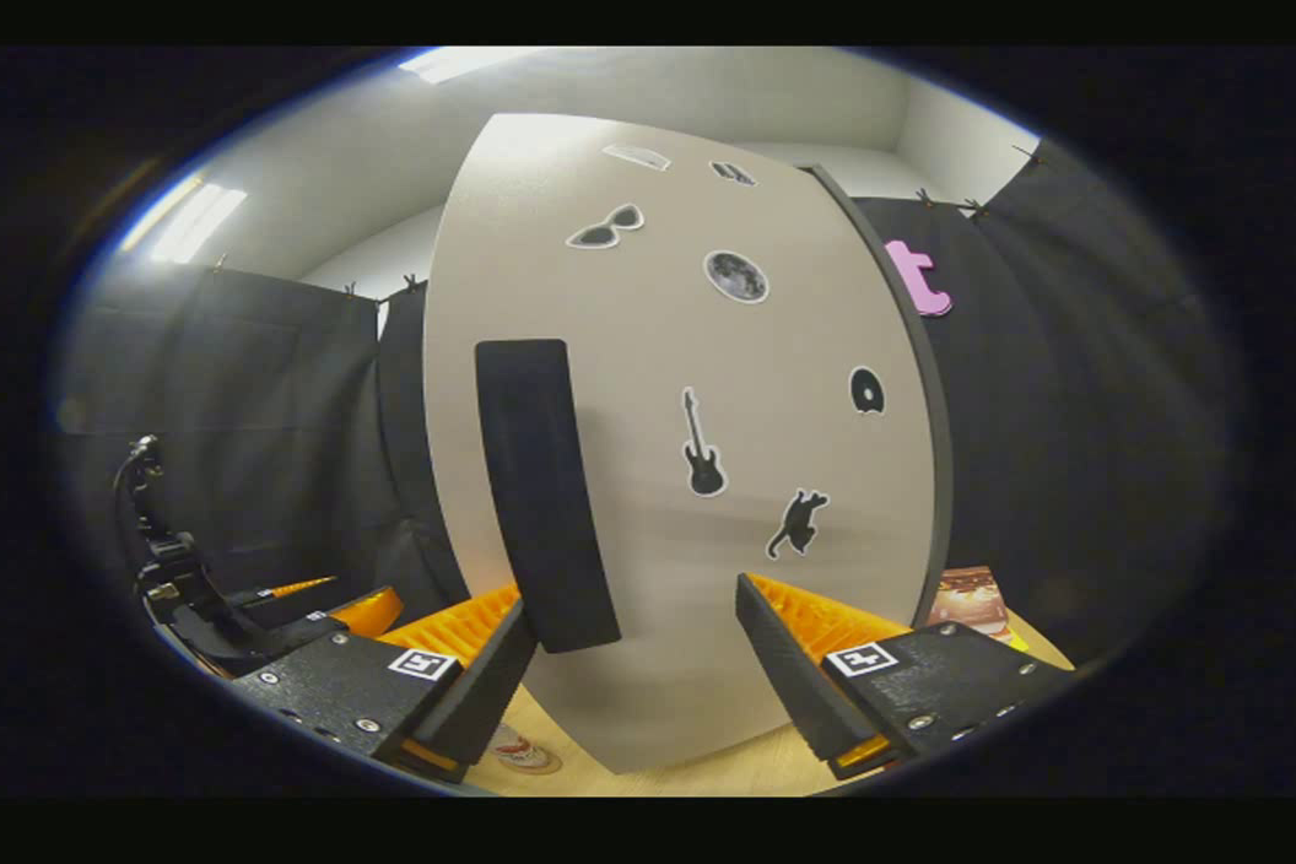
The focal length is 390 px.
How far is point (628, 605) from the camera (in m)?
0.154
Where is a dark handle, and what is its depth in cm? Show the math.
Location: (541, 490)
Opposite edges: (493, 503), (586, 485)
Size in pixels = √((586 − 493)² + (503 − 485)²) = 95 px
Real size ≈ 3.1 cm
Depth = focal length × real size / size in pixels = 390 × 3.1 / 95 = 12.7 cm
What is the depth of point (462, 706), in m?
0.060
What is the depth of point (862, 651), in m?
0.070
